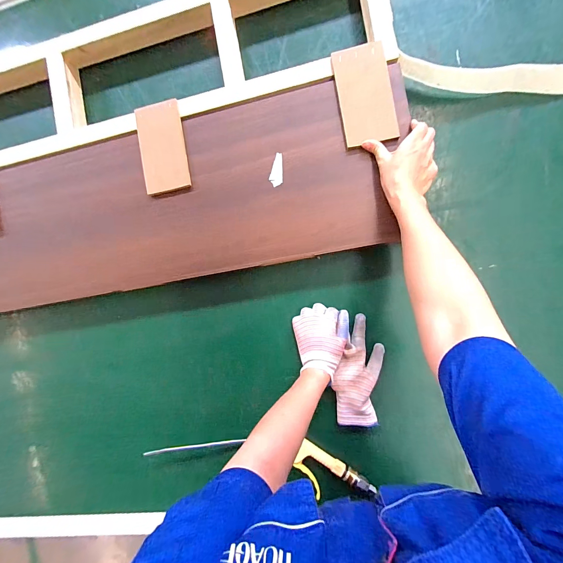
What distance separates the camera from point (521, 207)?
0.504 m

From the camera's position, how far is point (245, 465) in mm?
316

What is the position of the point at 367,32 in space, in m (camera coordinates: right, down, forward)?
(0.158, -0.457, 0.528)

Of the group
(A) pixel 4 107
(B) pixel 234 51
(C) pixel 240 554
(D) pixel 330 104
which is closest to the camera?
(C) pixel 240 554

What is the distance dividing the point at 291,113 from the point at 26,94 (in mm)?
647

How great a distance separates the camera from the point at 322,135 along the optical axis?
49.5 cm

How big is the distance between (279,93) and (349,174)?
0.195 metres

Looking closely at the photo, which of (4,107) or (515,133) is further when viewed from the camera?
(4,107)

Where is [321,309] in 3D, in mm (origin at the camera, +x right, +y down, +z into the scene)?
(70, 50, 510)

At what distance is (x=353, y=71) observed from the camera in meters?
0.479

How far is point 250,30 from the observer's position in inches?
22.51

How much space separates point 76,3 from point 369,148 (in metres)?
0.724

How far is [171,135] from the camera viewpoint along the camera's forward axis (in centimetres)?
53.2

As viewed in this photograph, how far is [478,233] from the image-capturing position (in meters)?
0.511

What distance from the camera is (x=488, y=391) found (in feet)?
0.795

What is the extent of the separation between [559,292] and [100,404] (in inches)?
39.80

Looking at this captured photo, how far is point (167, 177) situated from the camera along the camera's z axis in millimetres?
526

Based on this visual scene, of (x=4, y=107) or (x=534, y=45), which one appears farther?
(x=4, y=107)

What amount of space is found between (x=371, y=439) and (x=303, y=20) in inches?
31.84

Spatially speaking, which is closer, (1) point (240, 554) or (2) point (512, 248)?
(1) point (240, 554)

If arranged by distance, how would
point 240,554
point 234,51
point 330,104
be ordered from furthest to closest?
point 234,51, point 330,104, point 240,554

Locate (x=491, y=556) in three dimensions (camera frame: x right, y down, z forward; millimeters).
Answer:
(120, 157, 164)

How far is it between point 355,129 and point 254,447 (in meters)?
0.495
